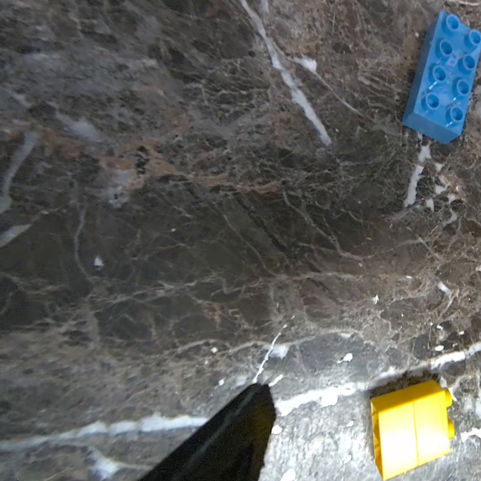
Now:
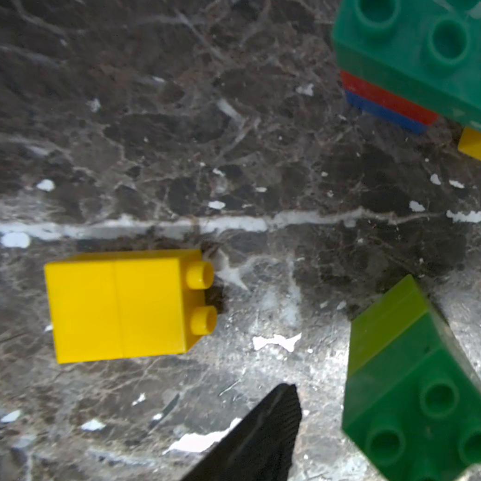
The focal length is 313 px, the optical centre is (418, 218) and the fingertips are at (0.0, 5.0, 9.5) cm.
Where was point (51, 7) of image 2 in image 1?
[354, 245]
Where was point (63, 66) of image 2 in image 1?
[360, 279]
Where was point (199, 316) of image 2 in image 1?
[452, 426]
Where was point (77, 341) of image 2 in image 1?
[393, 463]
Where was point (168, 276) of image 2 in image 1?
[440, 402]
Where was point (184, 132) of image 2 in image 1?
[421, 306]
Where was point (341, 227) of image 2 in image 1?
out of view
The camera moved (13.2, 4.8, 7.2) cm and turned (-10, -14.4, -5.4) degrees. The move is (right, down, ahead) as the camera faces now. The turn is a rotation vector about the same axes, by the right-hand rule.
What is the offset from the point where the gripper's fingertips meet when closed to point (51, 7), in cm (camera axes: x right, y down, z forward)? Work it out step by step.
In image 1: (354, 245)
Lens distortion: small
With the camera's turn undone = (354, 245) rotated by (10, 14.4, 5.4) degrees = (434, 188)
Shift in x = 434 − 51 = 383 px
Pixels from centre = 434 − 418 = 16 px
Depth = (focal length × move right − pixels from centre × move ahead) / shift = (313 × 13.2 − 16 × 7.2) / 383 = (4131.6 − 115.2) / 383 = 4016.4 / 383 = 10.5 cm
Right of the camera ≈ -12.4 cm
Down from the camera ≈ -6.7 cm
From the fingertips = (right, down, depth) − fingertips = (-12.4, -6.7, 10.5) − (0.0, 5.0, 9.5) = (-12.4, -11.7, 1.0) cm
Between the fingers? no
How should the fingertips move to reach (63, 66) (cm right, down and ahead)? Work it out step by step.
In image 1: (360, 279)
Lens distortion: small
With the camera's turn undone = (360, 279) rotated by (10, 14.4, 5.4) degrees = (437, 221)
Shift in x = 437 − 63 = 374 px
Pixels from centre = 437 − 418 = 19 px
Depth = (focal length × move right − pixels from centre × move ahead) / shift = (313 × 13.2 − 19 × 7.2) / 374 = (4131.6 − 136.8) / 374 = 3994.8 / 374 = 10.7 cm
Right of the camera ≈ -12.2 cm
Down from the camera ≈ -4.9 cm
From the fingertips = (right, down, depth) − fingertips = (-12.2, -4.9, 10.7) − (0.0, 5.0, 9.5) = (-12.2, -9.9, 1.2) cm
Between the fingers? no
